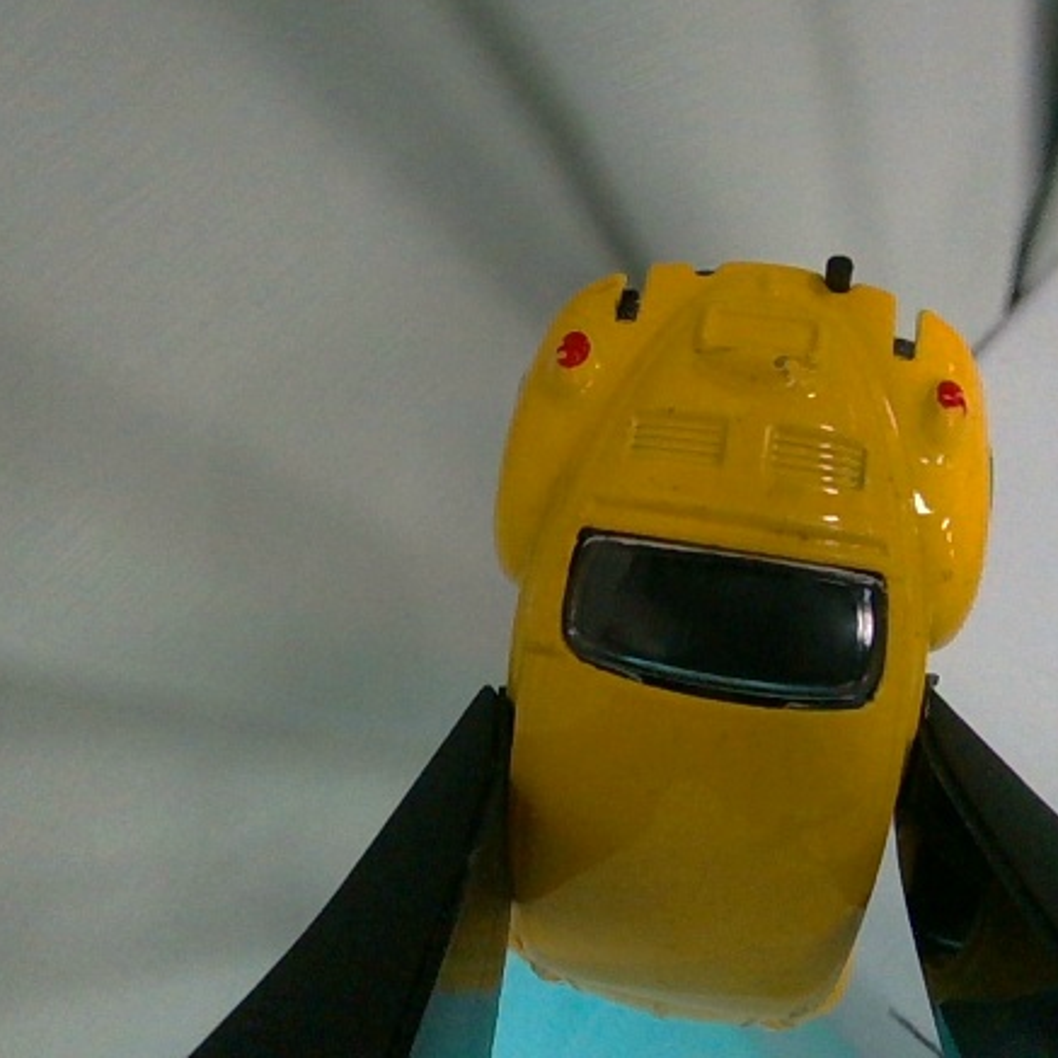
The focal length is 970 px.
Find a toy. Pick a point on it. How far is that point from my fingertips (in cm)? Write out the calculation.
Where the fingertips would meet: pixel (679, 694), depth ≈ 10.2 cm
Toy: pixel (749, 475), depth ≈ 7.9 cm
Forward = object depth − fingertip depth = 7.9 − 10.2 = -2.3 cm
Right of the fingertips ≈ 0.4 cm
Down from the fingertips ≈ -2.3 cm
Total distance = √(forward² + right² + down²) = √((-2.3)² + 0.4² + (-2.3)²) = 3.3 cm
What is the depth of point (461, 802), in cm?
7.5
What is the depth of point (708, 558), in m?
0.079
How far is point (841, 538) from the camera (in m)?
0.078
